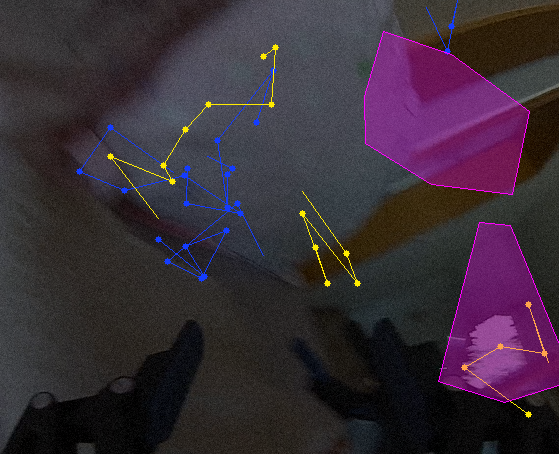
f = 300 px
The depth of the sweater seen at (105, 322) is 7.5in.
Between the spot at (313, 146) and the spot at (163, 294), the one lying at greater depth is the spot at (313, 146).
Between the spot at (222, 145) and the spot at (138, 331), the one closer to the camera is the spot at (138, 331).
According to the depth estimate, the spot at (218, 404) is 10.2in from the camera.
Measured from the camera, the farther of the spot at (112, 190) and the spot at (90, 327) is the spot at (112, 190).
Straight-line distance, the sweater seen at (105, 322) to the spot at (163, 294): 3.2in.
